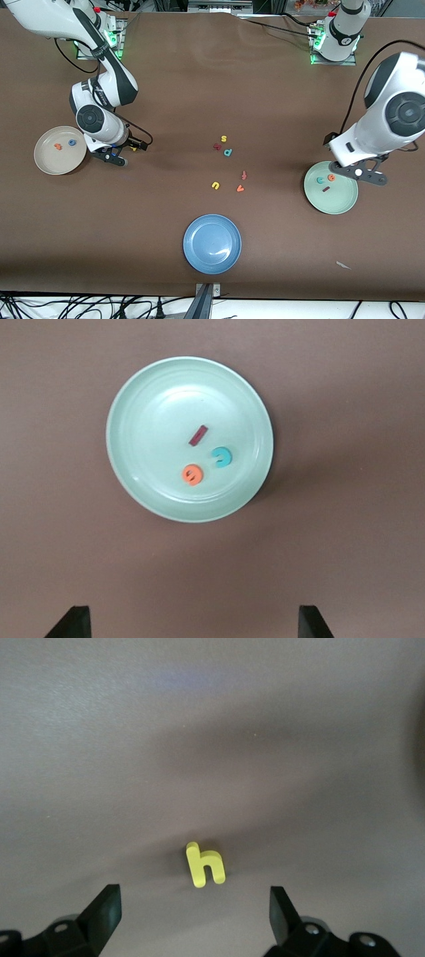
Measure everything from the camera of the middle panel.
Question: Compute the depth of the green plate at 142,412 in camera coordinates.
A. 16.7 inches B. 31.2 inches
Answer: A

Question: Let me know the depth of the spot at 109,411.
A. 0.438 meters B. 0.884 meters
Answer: A

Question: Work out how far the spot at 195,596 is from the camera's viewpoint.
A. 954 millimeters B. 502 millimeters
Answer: B

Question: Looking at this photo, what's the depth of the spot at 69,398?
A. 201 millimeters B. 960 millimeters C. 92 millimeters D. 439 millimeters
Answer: D

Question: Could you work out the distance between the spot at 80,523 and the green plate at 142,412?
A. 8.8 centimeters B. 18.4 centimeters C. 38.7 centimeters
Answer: B

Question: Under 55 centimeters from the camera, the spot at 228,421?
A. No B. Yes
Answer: B

